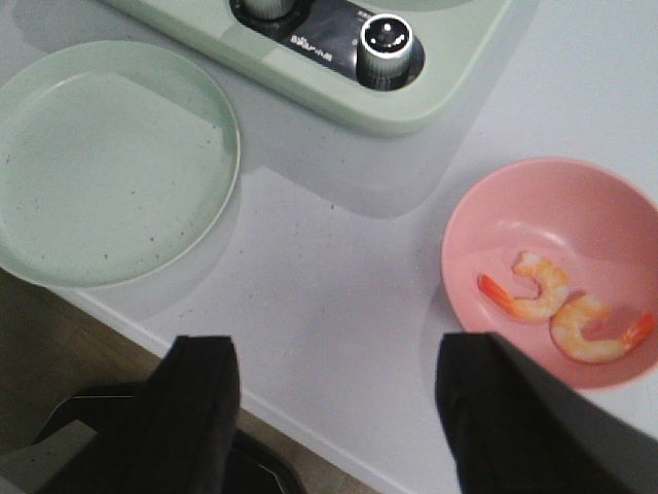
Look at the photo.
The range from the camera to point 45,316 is 114.7 centimetres.
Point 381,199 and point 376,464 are 17.0 centimetres apart.
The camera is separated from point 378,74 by 31.0 centimetres.
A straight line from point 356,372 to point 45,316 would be 105.6 centimetres long.
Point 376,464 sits 30.3 centimetres from the camera.
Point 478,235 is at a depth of 32.3 centimetres.
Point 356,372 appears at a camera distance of 31.9 centimetres.
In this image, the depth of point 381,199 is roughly 35.5 centimetres.
